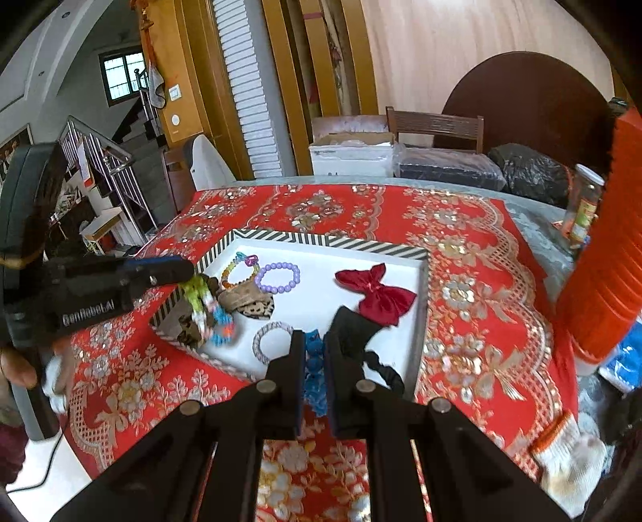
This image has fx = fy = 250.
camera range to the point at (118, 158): 156.6 centimetres
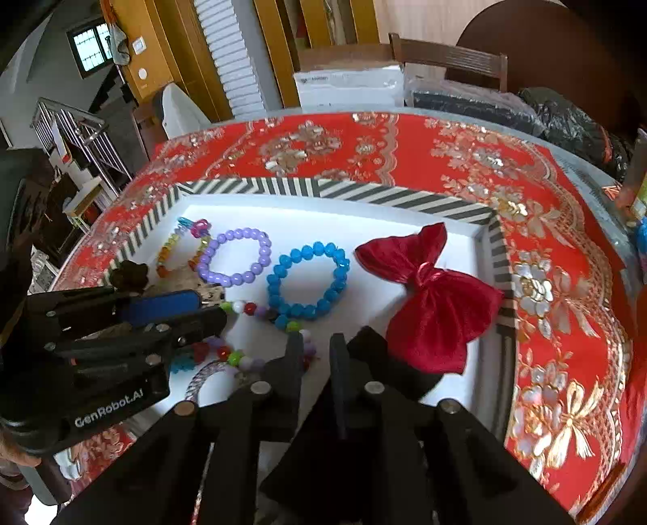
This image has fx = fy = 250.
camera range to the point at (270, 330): 16.3 centimetres
